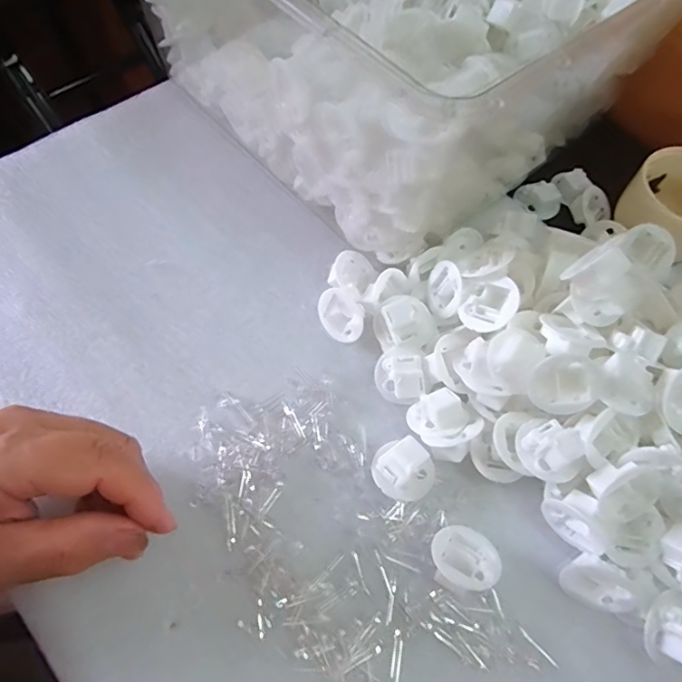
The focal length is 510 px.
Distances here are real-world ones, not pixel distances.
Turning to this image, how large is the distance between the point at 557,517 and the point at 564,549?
0.02m

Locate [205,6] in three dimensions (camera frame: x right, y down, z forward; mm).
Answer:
(-94, -232, 352)

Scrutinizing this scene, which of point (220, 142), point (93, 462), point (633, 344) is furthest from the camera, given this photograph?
point (220, 142)

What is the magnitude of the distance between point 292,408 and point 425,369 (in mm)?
77

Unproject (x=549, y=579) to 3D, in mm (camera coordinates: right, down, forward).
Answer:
(103, 118, 252)

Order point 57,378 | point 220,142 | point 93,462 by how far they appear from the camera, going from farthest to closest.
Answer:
point 220,142 → point 57,378 → point 93,462

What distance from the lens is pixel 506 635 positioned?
0.24 metres

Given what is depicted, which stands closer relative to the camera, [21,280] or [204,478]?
[204,478]

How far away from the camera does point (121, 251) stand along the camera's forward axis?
32.3 centimetres

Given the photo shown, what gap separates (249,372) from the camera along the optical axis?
0.963 feet

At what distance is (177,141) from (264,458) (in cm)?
24.1

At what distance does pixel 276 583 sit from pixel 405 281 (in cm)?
17.9

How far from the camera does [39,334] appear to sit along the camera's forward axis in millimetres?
294

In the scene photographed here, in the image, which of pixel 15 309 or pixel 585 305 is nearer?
pixel 585 305

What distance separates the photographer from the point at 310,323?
310mm

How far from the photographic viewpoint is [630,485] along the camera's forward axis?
0.782ft

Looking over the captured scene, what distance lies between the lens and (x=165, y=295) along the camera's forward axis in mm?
314

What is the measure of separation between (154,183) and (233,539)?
0.796 ft

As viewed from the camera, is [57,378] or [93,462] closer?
[93,462]

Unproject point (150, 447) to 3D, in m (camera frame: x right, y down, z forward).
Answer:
(-0.101, 0.057, 0.271)

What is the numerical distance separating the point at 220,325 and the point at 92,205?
125 millimetres

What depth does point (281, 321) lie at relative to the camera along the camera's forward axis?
311 mm

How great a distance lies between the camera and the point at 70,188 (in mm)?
342
